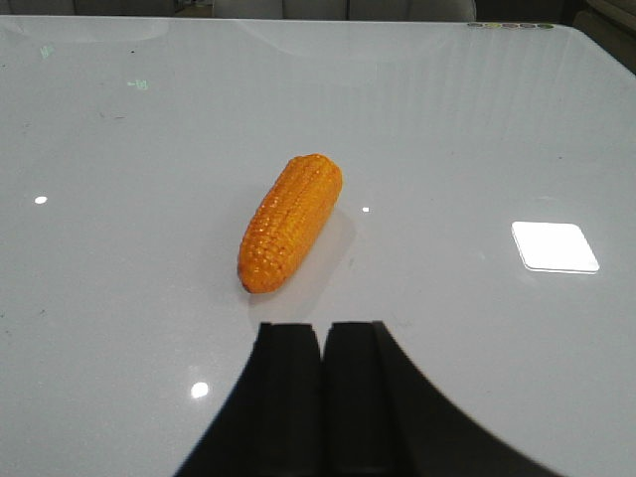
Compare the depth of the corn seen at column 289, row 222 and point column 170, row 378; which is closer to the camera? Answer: point column 170, row 378
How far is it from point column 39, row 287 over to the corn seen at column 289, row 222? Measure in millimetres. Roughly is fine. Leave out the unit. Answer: 172
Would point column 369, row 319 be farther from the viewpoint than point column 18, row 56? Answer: No
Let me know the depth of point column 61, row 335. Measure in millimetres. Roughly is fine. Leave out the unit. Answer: 297
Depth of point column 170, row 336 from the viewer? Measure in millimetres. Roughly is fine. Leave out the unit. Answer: 297
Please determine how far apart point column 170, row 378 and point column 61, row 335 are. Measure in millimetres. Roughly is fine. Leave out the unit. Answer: 78
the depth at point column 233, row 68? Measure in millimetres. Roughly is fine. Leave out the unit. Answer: 655
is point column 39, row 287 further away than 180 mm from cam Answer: Yes
